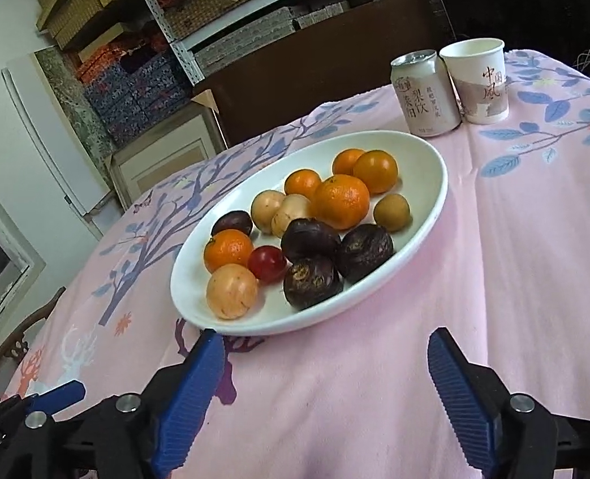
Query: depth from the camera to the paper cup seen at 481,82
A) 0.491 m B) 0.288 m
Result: B)
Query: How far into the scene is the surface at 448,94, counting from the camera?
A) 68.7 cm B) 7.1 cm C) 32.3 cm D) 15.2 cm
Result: C)
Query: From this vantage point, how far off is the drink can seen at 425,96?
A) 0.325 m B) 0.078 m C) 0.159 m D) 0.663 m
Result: A)
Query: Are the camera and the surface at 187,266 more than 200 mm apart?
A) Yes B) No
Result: A)
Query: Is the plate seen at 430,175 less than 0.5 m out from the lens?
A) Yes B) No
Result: A)
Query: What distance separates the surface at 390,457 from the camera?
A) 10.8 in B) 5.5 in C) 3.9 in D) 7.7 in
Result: B)
